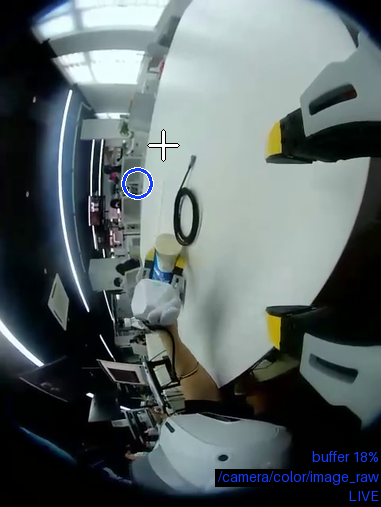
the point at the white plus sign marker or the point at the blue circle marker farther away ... point at the blue circle marker
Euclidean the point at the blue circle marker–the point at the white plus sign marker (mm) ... 2180
